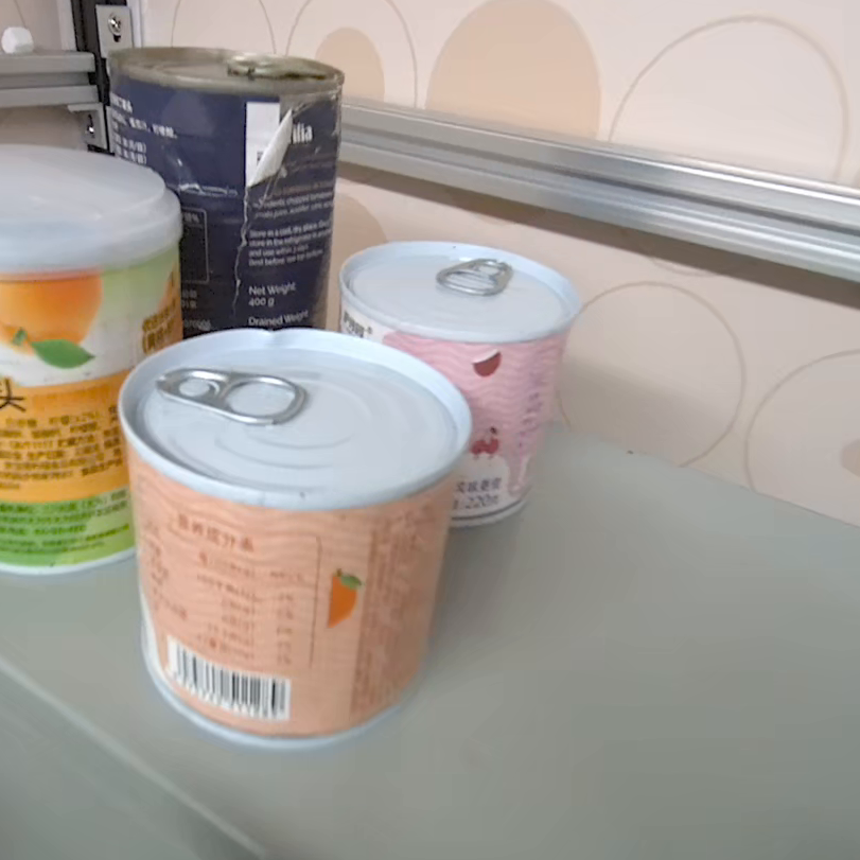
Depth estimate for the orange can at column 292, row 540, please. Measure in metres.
0.129 metres

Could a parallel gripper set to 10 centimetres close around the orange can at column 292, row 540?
yep

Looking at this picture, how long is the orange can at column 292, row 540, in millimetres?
93 millimetres

